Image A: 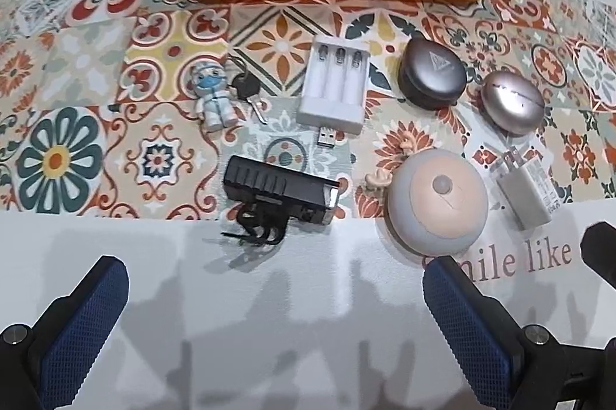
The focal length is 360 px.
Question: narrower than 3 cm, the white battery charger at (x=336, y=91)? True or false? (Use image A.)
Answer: false

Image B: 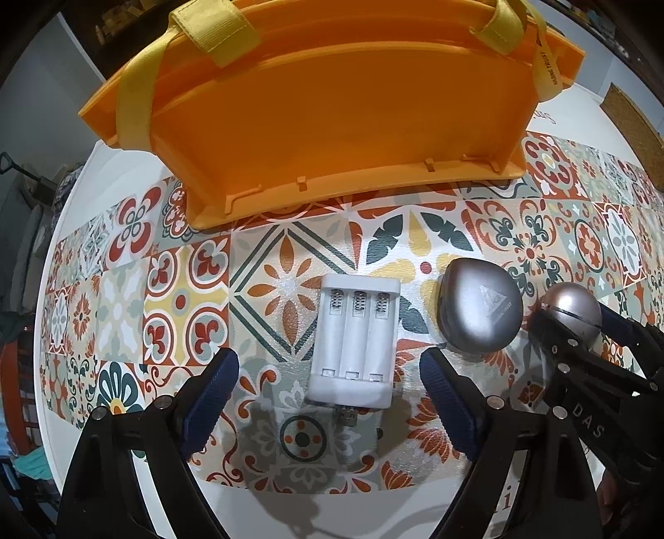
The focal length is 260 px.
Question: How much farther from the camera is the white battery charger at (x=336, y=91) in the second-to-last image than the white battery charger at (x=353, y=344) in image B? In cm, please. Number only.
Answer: 11.8

